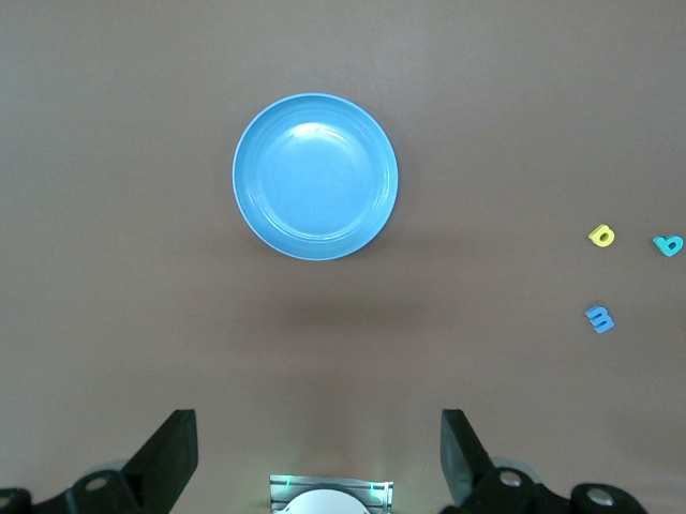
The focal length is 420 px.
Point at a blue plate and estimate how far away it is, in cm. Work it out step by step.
Location: (315, 177)
Endpoints: (255, 117), (375, 237)
Span in pixels = √((375 − 255)² + (237 − 117)²) = 170 px
Real span ≈ 19.8 cm
Distance from the camera = focal length × real span / span in pixels = 420 × 19.8 / 170 = 48.9 cm
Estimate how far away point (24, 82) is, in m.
0.49
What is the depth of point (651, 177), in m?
0.51
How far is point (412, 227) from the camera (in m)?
0.53
